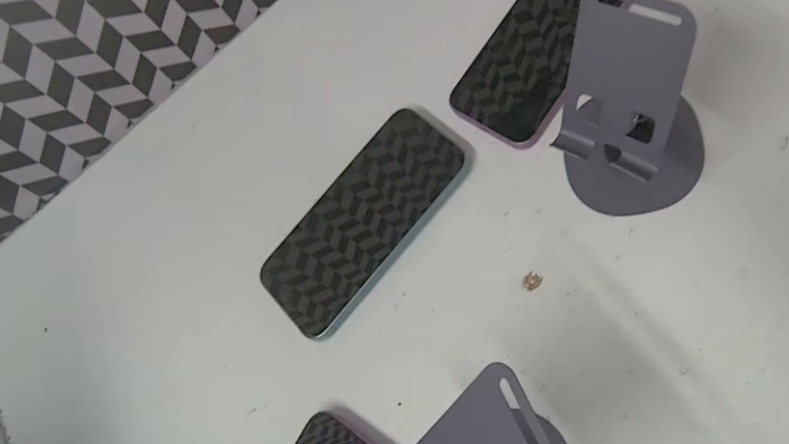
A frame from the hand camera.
how long is the thing, the dark phone at pixel column 379, row 198 Answer: about 0.150 m
